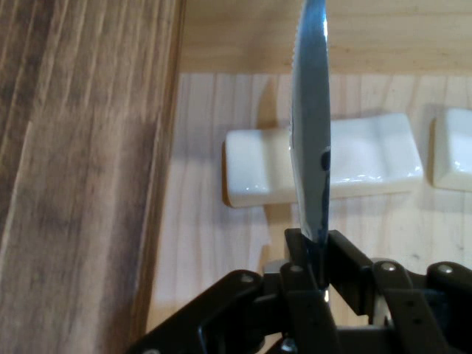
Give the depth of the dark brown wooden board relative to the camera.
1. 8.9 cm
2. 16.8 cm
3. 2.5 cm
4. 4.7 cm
2
